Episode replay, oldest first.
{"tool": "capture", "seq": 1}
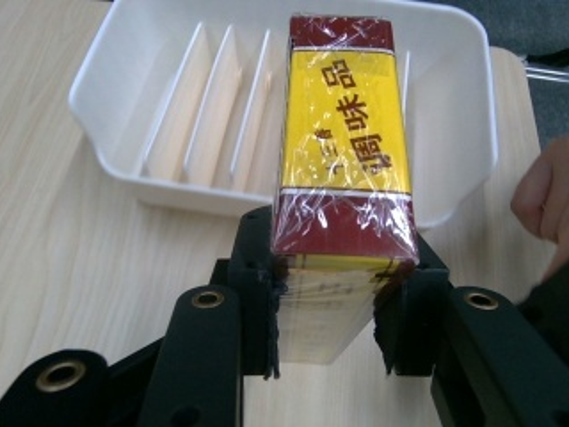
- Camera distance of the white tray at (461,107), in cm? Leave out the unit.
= 24.9
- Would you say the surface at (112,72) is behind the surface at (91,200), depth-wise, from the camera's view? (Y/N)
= N
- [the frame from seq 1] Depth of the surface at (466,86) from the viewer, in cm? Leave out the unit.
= 24.7
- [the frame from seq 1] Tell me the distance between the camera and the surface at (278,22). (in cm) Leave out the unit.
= 27.4
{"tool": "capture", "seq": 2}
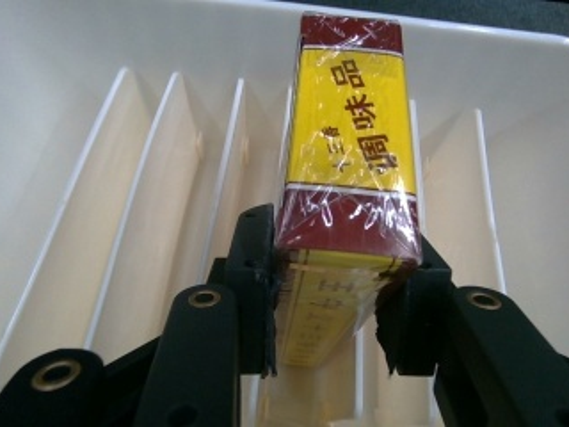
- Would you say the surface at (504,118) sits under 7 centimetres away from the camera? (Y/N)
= N
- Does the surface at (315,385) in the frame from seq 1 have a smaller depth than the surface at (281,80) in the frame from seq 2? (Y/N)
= N
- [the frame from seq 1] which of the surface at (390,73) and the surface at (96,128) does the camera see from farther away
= surface at (96,128)
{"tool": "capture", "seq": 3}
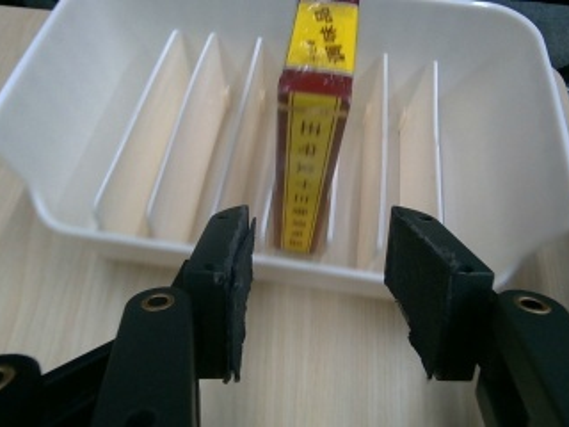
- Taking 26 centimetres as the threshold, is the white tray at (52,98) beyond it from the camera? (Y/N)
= N
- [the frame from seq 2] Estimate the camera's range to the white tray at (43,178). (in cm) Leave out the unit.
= 17.2
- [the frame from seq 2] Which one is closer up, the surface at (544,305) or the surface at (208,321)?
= surface at (208,321)
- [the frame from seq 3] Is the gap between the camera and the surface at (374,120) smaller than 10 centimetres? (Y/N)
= N
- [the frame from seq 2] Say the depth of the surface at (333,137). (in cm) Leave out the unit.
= 7.9
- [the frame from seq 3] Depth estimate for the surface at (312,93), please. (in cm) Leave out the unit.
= 13.2
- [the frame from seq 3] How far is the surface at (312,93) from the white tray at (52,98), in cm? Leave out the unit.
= 13.2
